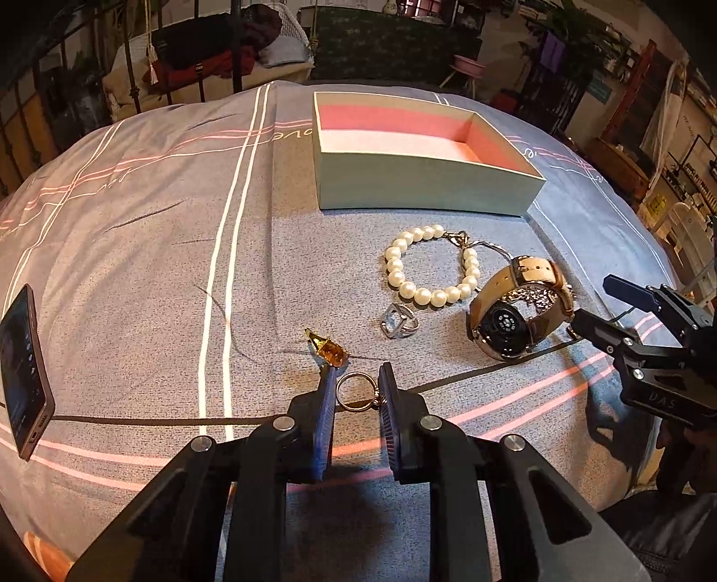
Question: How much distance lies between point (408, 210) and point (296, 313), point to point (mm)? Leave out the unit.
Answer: 121

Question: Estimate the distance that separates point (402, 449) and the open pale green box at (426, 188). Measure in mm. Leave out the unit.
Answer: 179

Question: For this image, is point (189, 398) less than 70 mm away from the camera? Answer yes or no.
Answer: no

